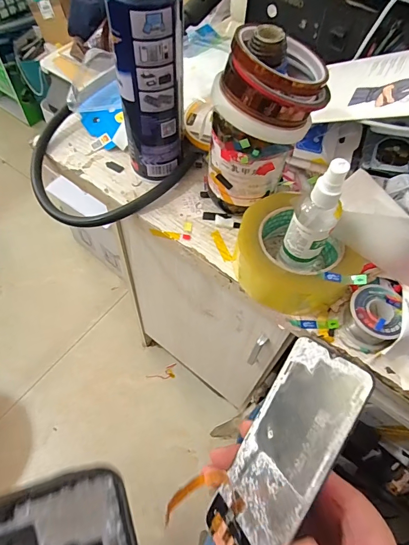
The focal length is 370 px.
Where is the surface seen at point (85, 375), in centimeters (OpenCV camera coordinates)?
(-33.4, 29.1, 104.0)

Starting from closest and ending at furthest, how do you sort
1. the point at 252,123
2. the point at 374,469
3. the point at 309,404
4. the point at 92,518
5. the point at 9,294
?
the point at 92,518 < the point at 309,404 < the point at 252,123 < the point at 374,469 < the point at 9,294

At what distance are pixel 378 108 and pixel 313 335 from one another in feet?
0.78

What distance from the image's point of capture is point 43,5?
118.7cm

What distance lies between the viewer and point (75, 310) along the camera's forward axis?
1.15 metres

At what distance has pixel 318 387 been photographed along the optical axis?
24.6cm

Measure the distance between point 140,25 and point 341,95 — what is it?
235 millimetres

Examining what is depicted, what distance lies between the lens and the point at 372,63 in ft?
1.41

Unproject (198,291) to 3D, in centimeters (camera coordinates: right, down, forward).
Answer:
(-0.9, 3.0, 60.3)

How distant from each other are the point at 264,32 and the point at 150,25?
0.09 m

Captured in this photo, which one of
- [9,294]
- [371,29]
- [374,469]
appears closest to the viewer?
[371,29]

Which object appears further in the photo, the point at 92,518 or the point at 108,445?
the point at 108,445

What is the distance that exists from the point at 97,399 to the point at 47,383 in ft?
0.53

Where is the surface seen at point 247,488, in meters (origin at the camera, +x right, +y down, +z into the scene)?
(0.030, 0.149, 0.256)

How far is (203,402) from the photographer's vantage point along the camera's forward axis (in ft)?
3.30

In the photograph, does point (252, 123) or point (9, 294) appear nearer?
point (252, 123)

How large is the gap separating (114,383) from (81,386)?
94 mm

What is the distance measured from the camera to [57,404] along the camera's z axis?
1.01 m

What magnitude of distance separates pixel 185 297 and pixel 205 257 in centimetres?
27.0

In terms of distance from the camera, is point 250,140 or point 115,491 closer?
point 115,491

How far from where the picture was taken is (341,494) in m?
0.25

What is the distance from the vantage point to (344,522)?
0.788 feet

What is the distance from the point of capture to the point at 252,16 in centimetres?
51.8
